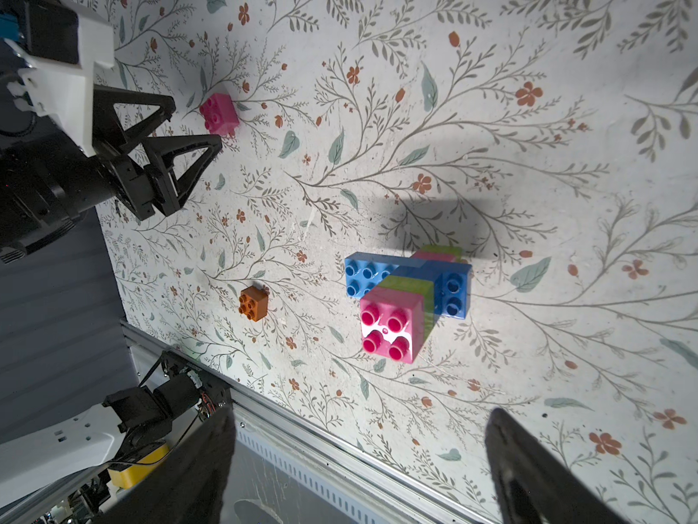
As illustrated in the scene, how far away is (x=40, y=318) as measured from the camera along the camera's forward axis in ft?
2.026

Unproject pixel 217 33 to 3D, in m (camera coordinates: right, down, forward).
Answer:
(-0.142, -0.231, 0.321)

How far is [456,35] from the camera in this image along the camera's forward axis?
0.201m

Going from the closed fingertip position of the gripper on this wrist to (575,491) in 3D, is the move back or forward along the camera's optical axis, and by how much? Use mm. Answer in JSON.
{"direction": "back", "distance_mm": 36}

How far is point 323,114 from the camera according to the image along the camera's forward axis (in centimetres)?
27.7

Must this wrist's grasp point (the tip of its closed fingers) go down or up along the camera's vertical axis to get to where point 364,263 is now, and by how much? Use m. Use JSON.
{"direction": "up", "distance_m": 0.048}

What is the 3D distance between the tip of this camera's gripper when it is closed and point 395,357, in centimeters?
6.6

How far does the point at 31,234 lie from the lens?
23.9 centimetres

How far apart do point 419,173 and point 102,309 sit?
78.6 cm

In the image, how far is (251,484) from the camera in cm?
58.3

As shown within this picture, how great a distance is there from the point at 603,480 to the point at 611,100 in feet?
0.877

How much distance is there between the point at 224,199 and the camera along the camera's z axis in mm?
393

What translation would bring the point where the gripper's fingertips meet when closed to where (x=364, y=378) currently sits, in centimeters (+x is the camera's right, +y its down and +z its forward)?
(1.3, 7.8, 24.9)

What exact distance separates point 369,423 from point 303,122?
32.8 cm

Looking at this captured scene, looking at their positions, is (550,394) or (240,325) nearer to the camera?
(550,394)

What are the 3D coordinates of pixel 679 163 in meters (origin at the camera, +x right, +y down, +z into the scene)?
(0.192, -0.053, 0.159)

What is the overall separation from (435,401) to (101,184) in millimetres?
360

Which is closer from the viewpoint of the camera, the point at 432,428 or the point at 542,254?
the point at 542,254

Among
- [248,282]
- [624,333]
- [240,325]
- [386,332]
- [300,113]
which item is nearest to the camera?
[386,332]

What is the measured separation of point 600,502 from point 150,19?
543mm

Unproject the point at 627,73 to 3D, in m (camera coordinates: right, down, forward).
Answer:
(0.163, -0.102, 0.160)

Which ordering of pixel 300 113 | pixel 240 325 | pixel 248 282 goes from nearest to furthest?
pixel 300 113 < pixel 248 282 < pixel 240 325

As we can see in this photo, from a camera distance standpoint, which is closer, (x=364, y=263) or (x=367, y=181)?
(x=364, y=263)

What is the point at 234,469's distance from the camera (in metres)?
0.609

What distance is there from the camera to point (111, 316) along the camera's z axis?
0.714m

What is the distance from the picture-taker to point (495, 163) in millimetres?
210

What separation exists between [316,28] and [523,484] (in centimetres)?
31.5
